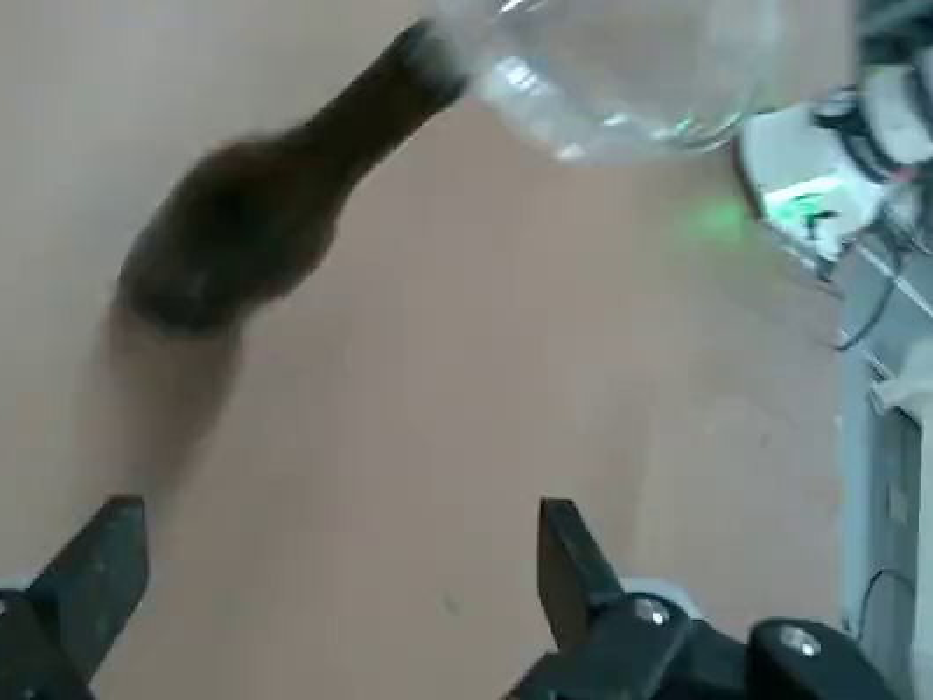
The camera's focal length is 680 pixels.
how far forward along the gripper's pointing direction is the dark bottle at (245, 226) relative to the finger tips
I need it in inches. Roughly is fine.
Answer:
7 inches.
